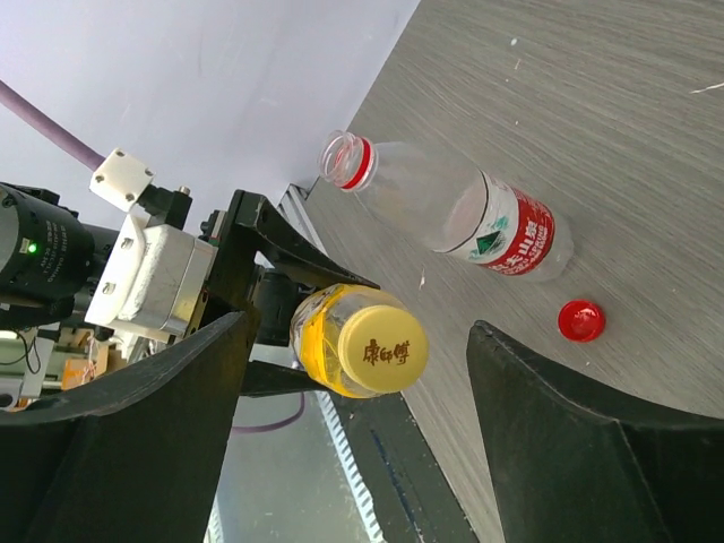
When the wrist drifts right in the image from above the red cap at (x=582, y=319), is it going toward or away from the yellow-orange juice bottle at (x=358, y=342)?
away from
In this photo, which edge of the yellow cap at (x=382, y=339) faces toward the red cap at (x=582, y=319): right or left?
right
